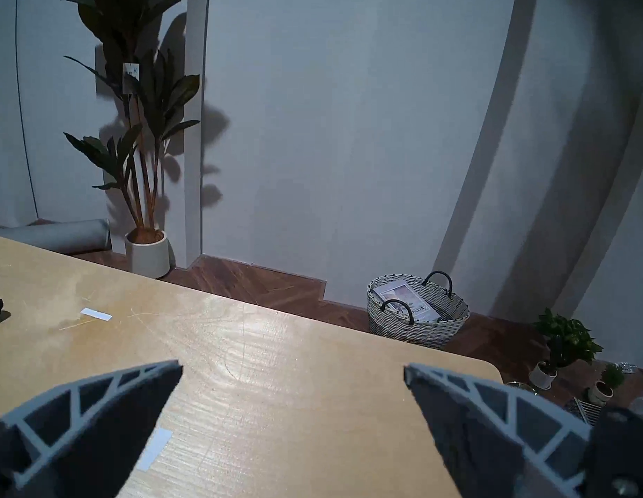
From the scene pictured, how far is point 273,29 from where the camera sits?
150.2cm

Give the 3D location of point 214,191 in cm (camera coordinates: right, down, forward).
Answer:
(-59.9, -32.9, 188.3)

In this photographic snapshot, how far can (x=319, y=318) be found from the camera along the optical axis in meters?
1.721

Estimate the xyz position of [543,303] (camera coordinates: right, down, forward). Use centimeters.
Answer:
(128.2, 30.5, 189.5)

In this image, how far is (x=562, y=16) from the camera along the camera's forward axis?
1313 millimetres

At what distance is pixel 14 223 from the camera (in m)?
1.930

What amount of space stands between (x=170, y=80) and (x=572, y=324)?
7.179 ft

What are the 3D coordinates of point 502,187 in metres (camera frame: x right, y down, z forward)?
(0.895, -0.304, 1.671)

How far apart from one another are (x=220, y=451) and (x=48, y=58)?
2350 mm

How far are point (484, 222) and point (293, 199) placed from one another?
100.0cm

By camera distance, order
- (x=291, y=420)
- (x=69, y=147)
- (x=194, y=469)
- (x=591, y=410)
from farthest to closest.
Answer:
(x=69, y=147) > (x=591, y=410) > (x=291, y=420) > (x=194, y=469)

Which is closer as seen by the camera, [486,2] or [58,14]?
[486,2]

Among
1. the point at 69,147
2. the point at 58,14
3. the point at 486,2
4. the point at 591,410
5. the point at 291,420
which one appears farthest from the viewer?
the point at 69,147

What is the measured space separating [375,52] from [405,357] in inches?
50.93

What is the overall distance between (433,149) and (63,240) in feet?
6.283

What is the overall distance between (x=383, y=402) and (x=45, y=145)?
8.103 ft

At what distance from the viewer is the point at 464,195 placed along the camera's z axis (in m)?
1.714

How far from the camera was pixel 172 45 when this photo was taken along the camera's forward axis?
4.545ft

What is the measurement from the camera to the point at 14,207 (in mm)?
1902

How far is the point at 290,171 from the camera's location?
1.778 metres

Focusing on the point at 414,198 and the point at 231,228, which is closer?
the point at 414,198

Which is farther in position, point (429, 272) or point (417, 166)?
point (429, 272)

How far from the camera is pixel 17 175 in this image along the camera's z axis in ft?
6.177
